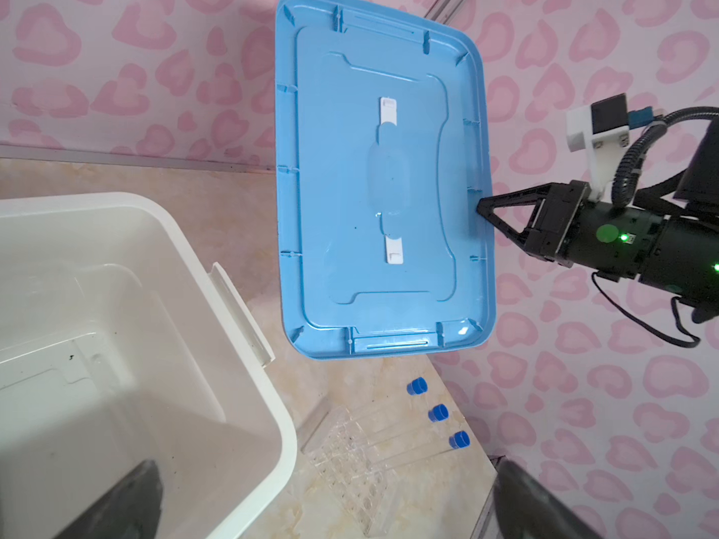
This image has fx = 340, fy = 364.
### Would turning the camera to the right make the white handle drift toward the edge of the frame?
yes

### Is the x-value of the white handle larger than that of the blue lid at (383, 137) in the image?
no

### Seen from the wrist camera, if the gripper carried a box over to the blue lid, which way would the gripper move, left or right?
right

